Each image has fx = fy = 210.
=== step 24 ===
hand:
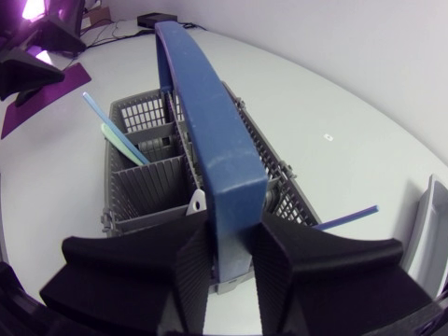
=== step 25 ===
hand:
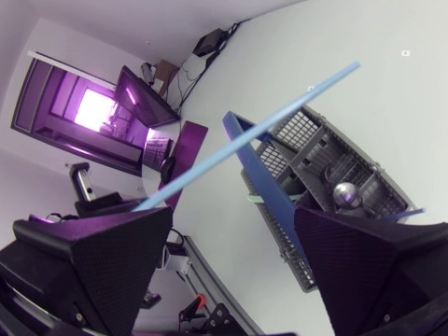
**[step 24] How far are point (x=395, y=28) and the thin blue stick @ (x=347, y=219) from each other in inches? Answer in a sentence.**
The 3D distance between point (x=395, y=28) and the thin blue stick @ (x=347, y=219) comes to 21.0 inches.

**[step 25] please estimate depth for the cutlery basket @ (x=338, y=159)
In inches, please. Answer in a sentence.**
The cutlery basket @ (x=338, y=159) sits 11.3 inches from the camera.

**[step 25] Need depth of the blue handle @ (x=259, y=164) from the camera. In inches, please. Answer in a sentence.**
Relative to the camera, the blue handle @ (x=259, y=164) sits at a depth of 6.8 inches.

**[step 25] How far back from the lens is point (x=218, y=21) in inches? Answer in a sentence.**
Point (x=218, y=21) has a depth from the camera of 36.1 inches.

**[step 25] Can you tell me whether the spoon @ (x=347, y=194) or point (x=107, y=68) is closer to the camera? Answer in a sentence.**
In the depth comparison of the spoon @ (x=347, y=194) and point (x=107, y=68), the closer one is the spoon @ (x=347, y=194).

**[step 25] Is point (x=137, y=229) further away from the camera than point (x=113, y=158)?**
No.

